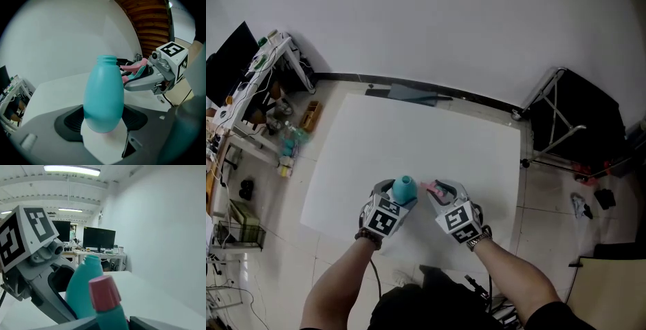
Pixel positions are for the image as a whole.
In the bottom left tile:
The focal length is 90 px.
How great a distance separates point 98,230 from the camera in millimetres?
1651

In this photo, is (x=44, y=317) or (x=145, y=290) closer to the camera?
(x=44, y=317)

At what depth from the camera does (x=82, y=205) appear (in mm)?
4473

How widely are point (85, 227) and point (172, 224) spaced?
130.7 centimetres

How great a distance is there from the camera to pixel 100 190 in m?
3.15

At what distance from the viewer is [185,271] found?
0.68 meters

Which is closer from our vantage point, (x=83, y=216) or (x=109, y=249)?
(x=109, y=249)

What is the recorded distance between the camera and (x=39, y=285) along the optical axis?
10.8 cm

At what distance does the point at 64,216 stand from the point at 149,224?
4.93 meters

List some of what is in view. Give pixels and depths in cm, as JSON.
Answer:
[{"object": "bottle", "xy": [81, 286], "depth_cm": 12.6}]

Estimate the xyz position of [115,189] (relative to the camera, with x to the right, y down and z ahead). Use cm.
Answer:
(32.5, -171.9, 252.5)

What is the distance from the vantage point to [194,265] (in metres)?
0.60

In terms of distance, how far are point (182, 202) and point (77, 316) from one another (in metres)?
1.35

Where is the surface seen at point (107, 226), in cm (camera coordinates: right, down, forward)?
(12.7, -59.3, 260.9)

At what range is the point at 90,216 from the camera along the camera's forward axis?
514.0 cm

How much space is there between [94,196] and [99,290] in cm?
410.7

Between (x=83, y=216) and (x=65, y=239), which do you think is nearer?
(x=65, y=239)

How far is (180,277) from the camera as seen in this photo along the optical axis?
2.359 ft
